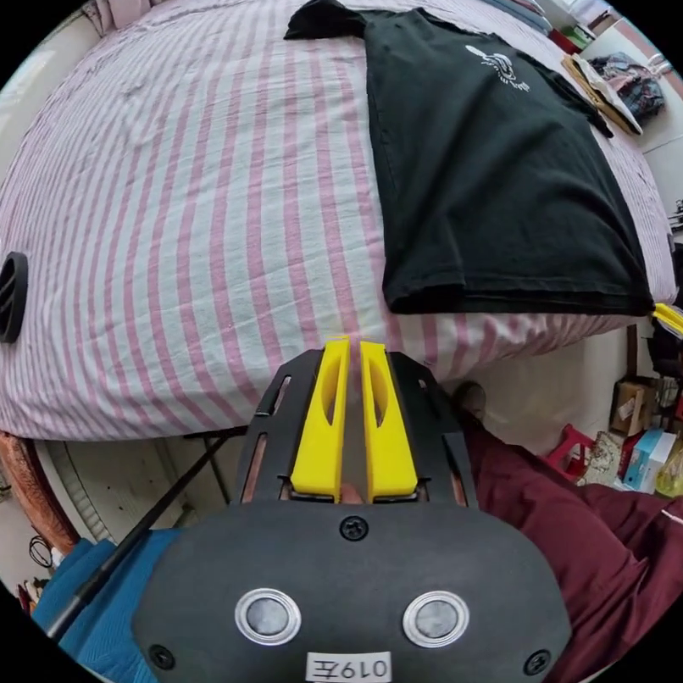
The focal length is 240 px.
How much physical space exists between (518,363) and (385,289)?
105.7cm

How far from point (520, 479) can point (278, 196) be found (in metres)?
0.569

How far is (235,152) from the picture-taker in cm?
22.2

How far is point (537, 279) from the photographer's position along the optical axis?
23.1 cm

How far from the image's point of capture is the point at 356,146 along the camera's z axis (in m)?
0.233

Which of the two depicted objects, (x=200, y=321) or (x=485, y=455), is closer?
(x=200, y=321)

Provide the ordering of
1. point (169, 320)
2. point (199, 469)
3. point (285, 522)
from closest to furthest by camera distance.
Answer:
point (285, 522) → point (169, 320) → point (199, 469)

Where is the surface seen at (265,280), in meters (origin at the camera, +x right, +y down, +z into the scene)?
(-0.073, -0.059, 0.219)

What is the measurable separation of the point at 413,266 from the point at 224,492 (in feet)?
3.937

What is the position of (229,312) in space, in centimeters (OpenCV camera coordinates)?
(-10.9, -2.9, 21.7)

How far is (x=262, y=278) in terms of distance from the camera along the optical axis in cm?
21.8

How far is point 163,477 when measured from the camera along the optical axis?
0.846 metres

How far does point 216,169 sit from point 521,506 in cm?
66.0

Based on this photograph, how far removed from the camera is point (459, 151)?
22.1 centimetres

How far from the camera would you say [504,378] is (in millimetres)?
914

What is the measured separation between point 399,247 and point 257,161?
0.197 metres

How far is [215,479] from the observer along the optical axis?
89.4cm

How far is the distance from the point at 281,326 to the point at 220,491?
1.104m

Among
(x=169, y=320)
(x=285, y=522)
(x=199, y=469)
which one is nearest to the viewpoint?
(x=285, y=522)

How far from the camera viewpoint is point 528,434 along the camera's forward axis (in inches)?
37.10

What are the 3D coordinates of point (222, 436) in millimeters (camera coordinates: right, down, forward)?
(-473, 373, 836)
